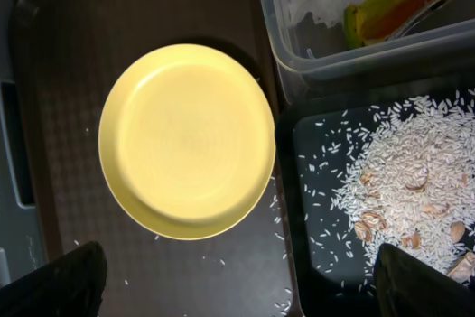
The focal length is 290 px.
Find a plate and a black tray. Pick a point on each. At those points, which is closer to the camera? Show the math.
Plate: pixel (188, 144), depth ~ 29.4 cm
Black tray: pixel (328, 307), depth ~ 26.3 cm
Depths: 26.3 < 29.4
Closer: black tray
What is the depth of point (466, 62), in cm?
21.9
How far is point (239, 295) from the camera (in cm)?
29.2
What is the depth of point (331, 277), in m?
0.265
